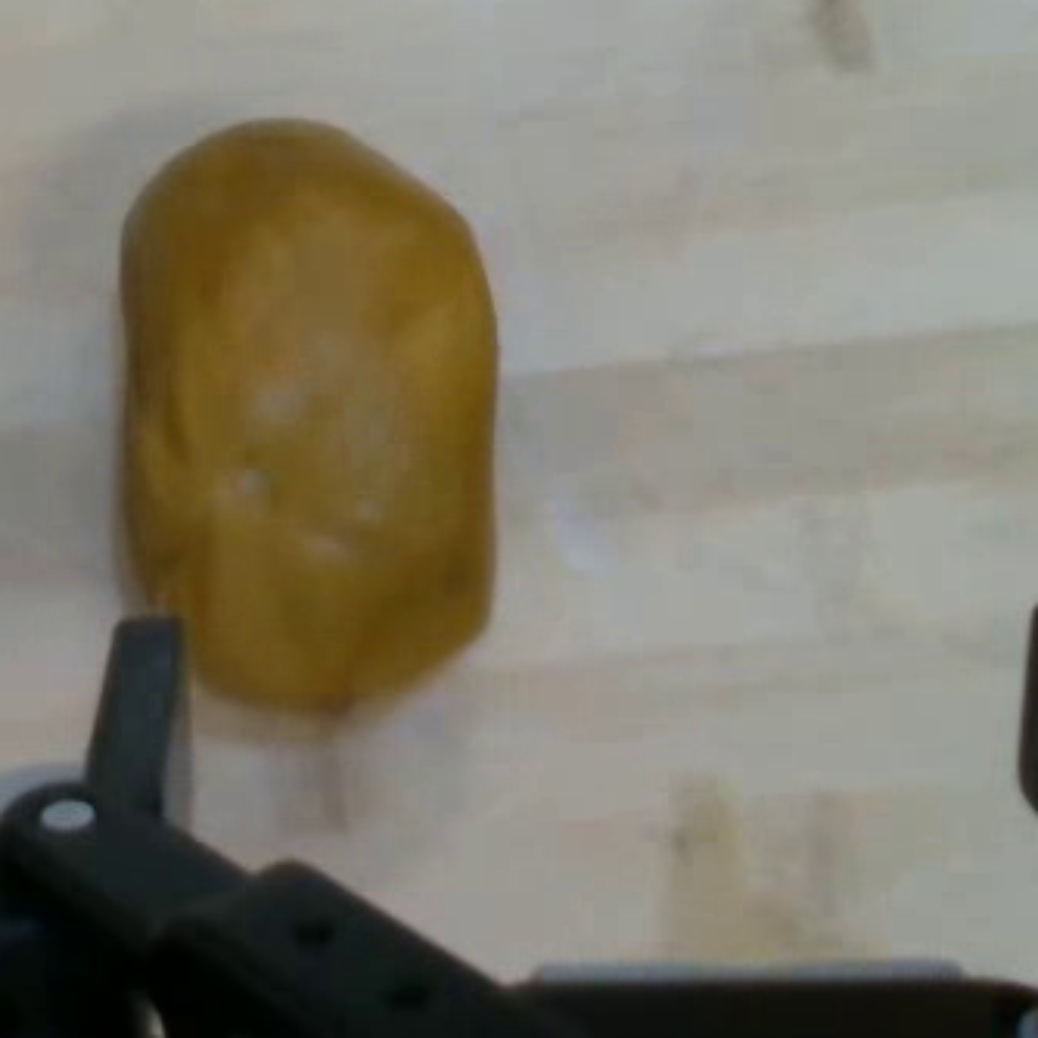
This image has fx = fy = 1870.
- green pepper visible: false
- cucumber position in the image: cucumber not found
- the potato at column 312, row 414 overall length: 9.2 cm
